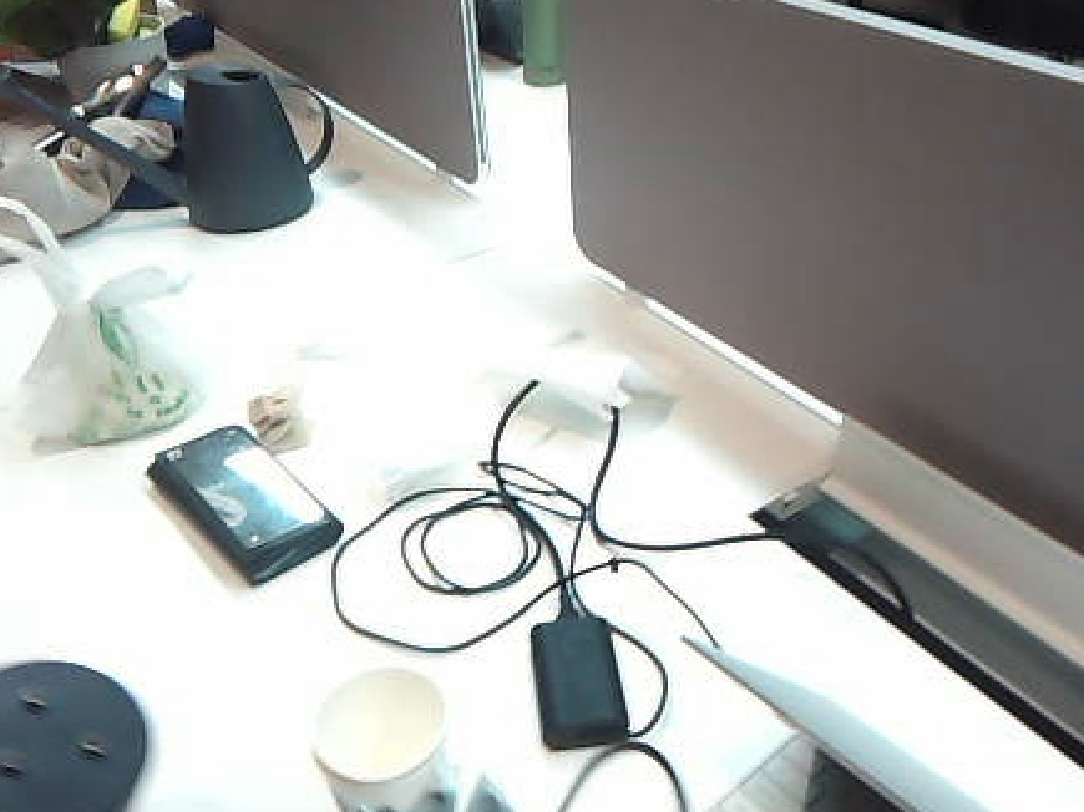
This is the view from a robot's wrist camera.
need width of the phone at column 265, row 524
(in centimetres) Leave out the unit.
8.0
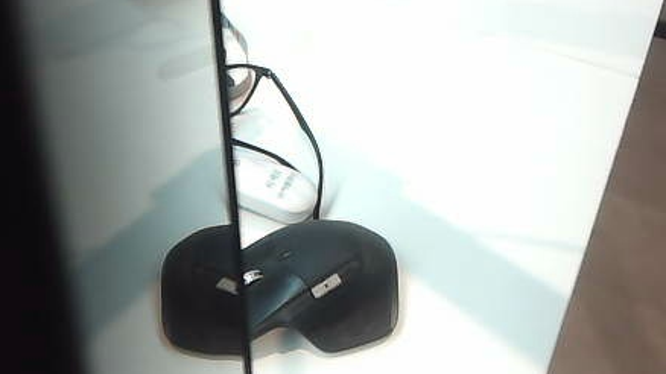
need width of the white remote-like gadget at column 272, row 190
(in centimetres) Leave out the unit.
5.6
